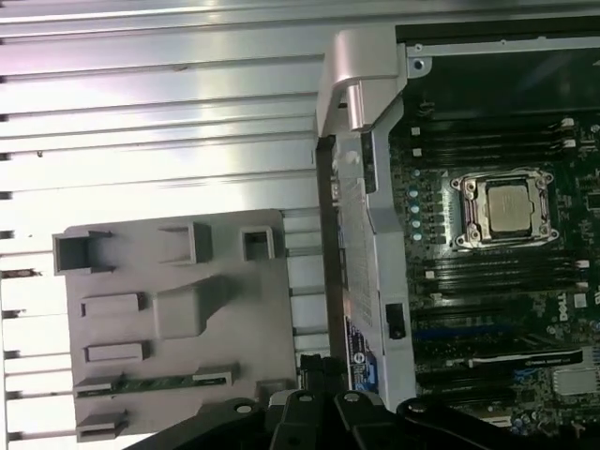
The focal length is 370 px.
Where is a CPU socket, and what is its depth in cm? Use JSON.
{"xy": [504, 203], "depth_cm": 35.6}
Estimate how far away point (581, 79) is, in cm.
28.2
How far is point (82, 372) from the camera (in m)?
0.36
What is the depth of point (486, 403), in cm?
35.1
